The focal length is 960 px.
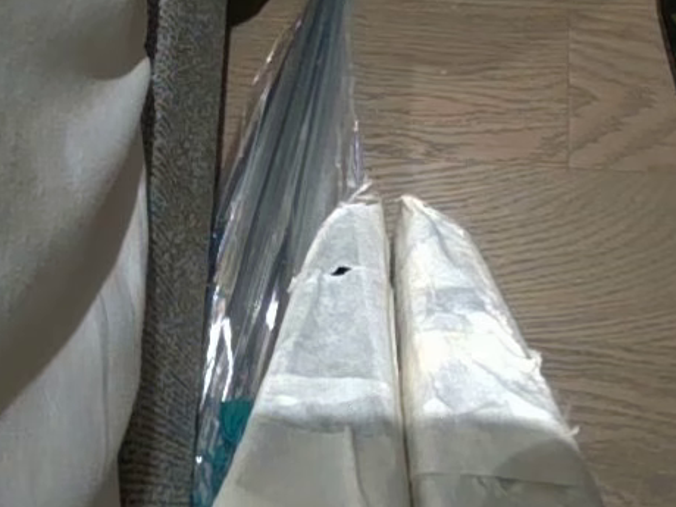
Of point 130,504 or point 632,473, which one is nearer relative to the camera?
point 130,504

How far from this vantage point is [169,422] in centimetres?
44.7

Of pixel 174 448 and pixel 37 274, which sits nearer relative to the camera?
pixel 37 274

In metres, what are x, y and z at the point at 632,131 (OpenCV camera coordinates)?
(0.224, -0.093, 0.747)

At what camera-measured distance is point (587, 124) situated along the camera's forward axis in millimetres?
748

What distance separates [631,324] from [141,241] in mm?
466

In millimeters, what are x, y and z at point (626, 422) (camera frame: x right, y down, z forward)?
(208, 123, 700)

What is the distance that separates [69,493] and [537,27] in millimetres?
602

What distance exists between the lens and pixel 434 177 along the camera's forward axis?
737mm

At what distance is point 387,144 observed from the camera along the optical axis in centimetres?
74.4

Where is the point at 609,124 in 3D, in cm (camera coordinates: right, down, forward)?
(20.7, -9.9, 74.8)

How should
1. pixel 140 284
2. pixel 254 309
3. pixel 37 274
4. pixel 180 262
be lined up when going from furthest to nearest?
1. pixel 254 309
2. pixel 180 262
3. pixel 140 284
4. pixel 37 274

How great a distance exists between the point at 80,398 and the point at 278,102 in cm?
47.8

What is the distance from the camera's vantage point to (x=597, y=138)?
0.746 metres

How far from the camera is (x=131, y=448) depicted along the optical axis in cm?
37.3

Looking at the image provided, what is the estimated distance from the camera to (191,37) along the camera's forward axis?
1.572ft

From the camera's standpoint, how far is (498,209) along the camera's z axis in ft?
2.405

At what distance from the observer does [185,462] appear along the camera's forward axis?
499mm

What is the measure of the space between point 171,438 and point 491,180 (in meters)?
0.372

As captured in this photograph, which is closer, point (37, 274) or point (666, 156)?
point (37, 274)

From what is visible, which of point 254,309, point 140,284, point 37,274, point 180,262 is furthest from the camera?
point 254,309

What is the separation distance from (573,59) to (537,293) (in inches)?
7.42

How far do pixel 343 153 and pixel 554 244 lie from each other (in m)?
0.173
